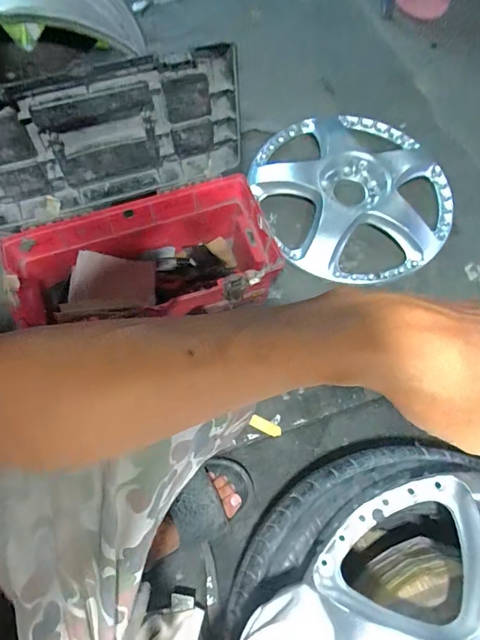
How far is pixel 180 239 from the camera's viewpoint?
2.689 feet

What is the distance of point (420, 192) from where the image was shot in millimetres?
991

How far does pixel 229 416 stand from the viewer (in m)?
0.31

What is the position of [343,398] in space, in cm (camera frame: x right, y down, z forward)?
(19.0, 14.4, 76.4)

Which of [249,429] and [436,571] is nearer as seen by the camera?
[436,571]

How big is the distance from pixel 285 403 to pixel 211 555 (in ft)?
0.89

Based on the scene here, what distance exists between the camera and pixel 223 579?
2.053 ft

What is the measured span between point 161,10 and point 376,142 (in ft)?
2.37

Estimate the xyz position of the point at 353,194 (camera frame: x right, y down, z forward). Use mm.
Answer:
(254, -282, 936)

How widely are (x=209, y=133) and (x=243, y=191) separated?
0.11 metres

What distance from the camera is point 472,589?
0.42 m

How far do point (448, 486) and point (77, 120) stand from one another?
0.69 meters

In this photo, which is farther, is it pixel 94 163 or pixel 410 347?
pixel 94 163

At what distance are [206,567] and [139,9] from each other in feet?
4.46

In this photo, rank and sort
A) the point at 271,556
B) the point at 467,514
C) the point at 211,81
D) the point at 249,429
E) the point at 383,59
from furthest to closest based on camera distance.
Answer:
1. the point at 383,59
2. the point at 249,429
3. the point at 211,81
4. the point at 271,556
5. the point at 467,514

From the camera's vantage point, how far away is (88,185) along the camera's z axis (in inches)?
27.22

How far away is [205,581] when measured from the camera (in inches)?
25.26

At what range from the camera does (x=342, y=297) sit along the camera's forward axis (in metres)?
0.20

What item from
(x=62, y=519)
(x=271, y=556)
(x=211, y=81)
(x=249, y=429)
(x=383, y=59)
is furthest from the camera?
(x=383, y=59)

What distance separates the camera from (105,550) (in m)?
0.28

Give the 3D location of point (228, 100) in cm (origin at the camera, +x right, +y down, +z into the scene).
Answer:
(-1.9, -34.2, 64.9)

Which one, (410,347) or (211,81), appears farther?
(211,81)

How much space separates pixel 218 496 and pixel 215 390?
50.0 centimetres
